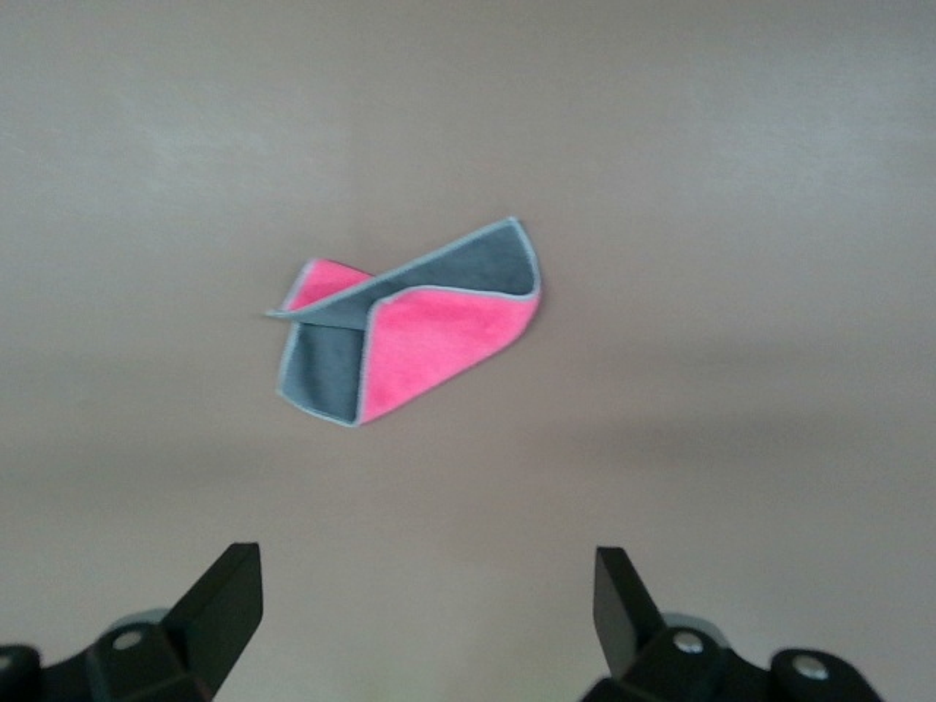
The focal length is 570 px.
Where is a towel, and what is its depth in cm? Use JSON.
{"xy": [375, 340], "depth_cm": 51.2}
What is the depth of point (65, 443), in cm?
55.2
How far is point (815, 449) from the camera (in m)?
0.549
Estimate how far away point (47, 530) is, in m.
0.571
